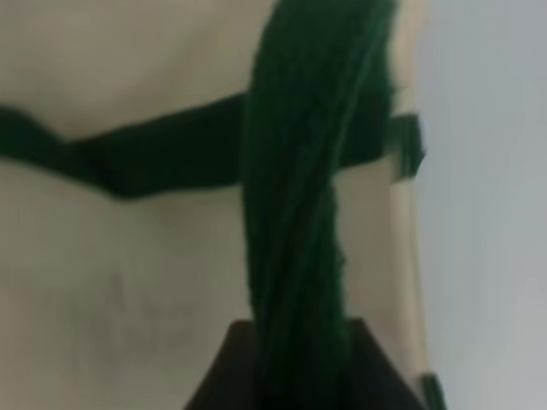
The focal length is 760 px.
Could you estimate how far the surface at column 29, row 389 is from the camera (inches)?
13.6 inches
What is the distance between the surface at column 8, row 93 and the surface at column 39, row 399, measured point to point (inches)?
5.6 inches
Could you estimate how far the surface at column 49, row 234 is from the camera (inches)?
14.0 inches
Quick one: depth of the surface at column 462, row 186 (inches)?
13.5 inches
